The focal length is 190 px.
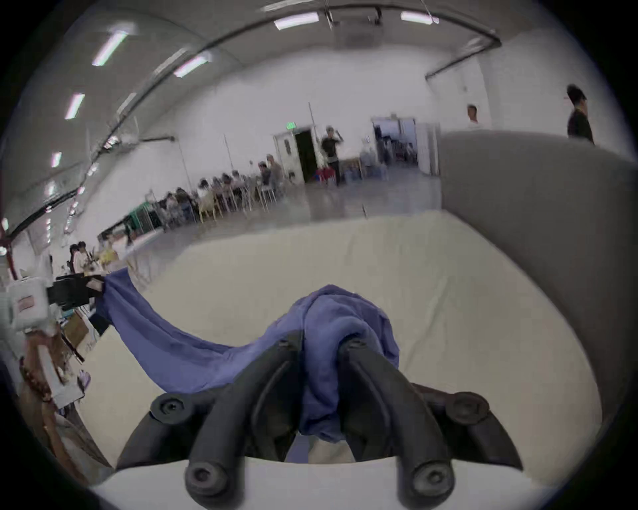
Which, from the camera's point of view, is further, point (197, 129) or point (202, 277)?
point (197, 129)

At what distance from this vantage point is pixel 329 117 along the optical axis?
5597 mm

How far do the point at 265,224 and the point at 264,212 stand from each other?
3.590 feet

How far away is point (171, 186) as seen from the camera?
692.4cm

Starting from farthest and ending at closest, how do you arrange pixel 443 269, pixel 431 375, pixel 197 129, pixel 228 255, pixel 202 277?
pixel 197 129, pixel 228 255, pixel 202 277, pixel 443 269, pixel 431 375

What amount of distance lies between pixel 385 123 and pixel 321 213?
5.67m

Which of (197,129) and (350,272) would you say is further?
(197,129)

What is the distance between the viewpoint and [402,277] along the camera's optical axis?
1.920 feet

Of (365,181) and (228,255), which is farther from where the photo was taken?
(365,181)

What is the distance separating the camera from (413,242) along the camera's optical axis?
76.3 cm

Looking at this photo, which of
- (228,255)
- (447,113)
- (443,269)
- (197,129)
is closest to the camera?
(443,269)

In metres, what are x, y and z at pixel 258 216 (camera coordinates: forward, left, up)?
(3.956, 1.317, 0.850)

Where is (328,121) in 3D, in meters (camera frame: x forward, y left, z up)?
(5.672, -0.357, 4.801)

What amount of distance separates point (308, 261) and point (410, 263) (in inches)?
15.96

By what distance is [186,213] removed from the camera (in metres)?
5.00

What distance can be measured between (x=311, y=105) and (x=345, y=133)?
5.481ft

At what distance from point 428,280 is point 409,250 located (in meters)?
0.20

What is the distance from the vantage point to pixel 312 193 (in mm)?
5277

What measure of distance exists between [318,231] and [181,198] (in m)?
5.67

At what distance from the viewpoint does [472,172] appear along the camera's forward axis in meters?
0.66

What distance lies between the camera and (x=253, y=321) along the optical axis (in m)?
0.54

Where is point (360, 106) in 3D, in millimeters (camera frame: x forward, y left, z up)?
(5289, -1473, 5327)

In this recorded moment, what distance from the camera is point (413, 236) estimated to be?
0.81 metres
